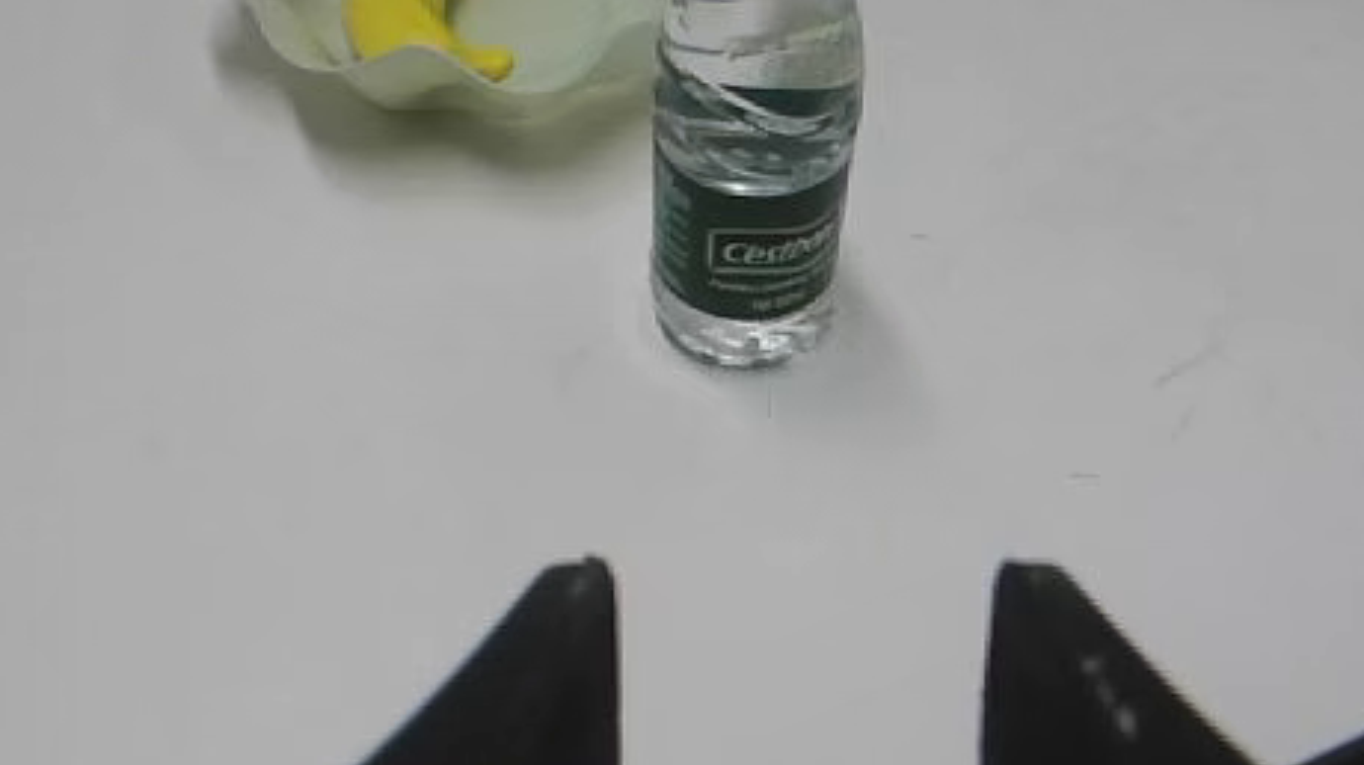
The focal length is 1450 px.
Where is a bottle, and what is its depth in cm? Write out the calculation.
Pixel: (760, 96)
Endpoints: (658, 82), (862, 92)
Apparent size = √((862 − 658)² + (92 − 82)²) = 204 px
Physical size ≈ 5.5 cm
Depth = focal length × physical size / apparent size = 1450 × 5.5 / 204 = 39.1 cm
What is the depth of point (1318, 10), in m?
0.611
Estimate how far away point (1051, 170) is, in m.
0.533
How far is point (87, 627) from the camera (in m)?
0.387
